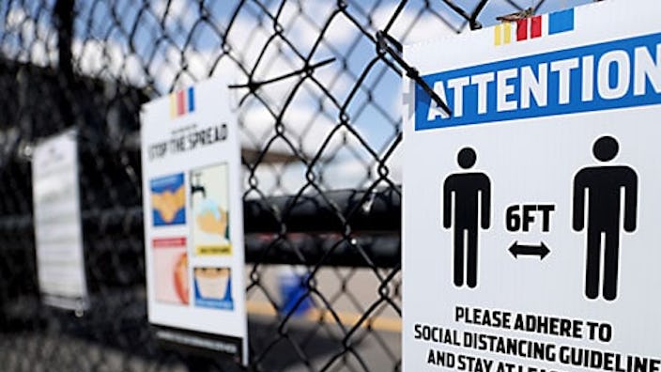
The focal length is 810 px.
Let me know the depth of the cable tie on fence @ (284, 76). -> It's about 1.563 meters away.
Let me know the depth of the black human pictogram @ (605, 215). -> It's about 1.114 meters away.
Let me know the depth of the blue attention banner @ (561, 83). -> It's about 1.136 meters away.
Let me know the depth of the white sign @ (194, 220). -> It's about 1.723 meters away.
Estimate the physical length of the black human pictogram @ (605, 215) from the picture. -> Best guess, 0.222 meters.
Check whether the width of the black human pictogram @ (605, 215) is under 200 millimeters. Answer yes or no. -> Yes.
